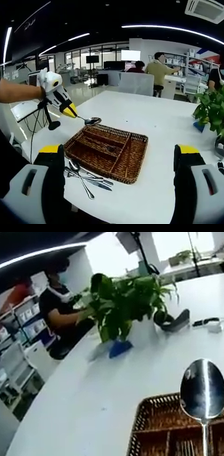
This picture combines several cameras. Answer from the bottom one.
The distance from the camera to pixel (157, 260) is 5153 mm.
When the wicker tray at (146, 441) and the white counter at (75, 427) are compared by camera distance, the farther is the white counter.
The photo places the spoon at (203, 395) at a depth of 136 mm.
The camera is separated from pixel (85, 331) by 1628 mm.
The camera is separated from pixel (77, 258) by 5929 mm.
